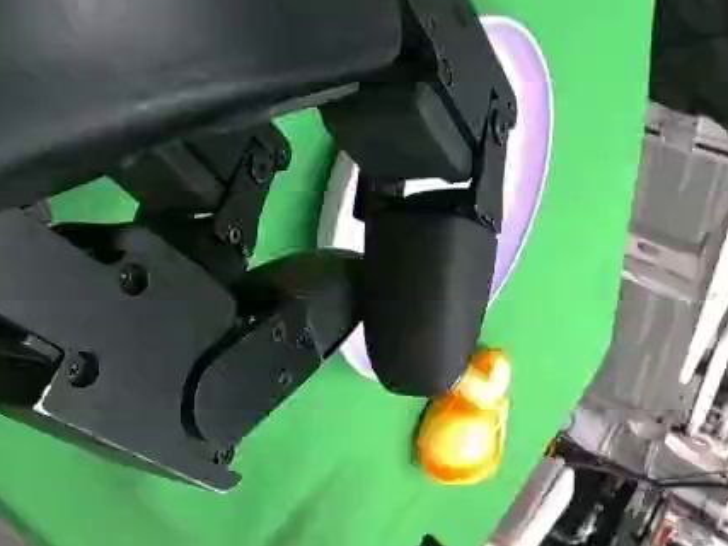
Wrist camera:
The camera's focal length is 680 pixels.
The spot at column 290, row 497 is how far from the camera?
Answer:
38.8 cm.
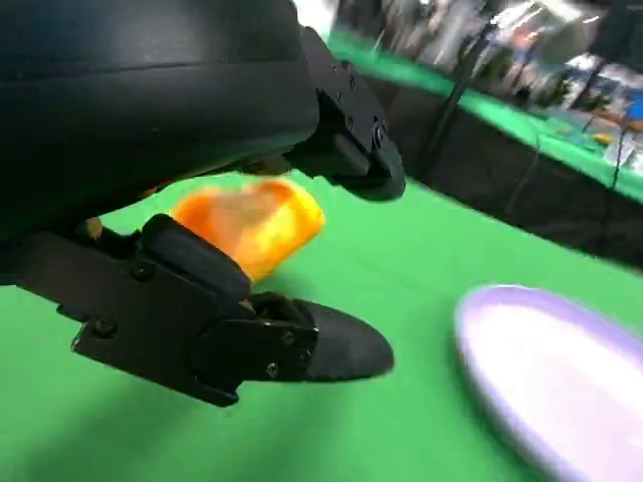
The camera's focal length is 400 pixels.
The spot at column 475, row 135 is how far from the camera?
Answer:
92.3 cm.
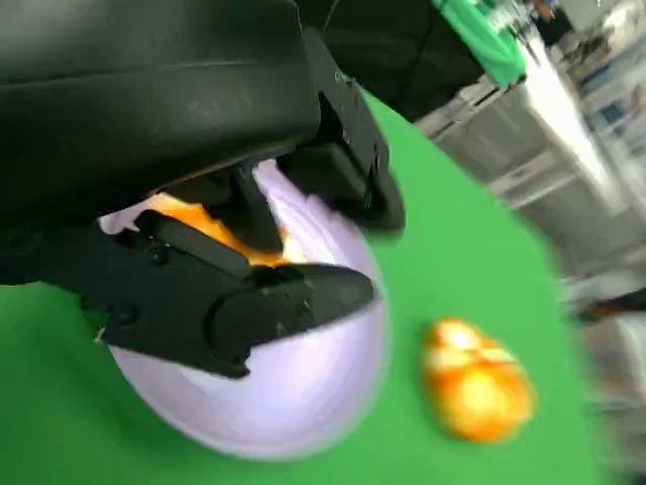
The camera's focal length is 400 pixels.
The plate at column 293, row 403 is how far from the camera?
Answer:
25.9 cm.
